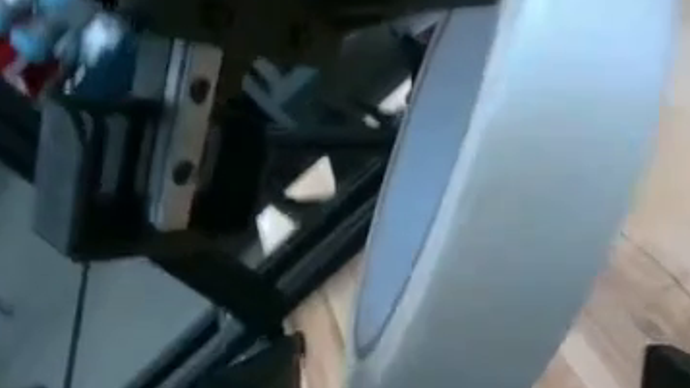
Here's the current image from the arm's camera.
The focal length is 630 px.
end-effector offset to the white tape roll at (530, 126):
0.7 cm right / 4.1 cm up / 0.3 cm back.
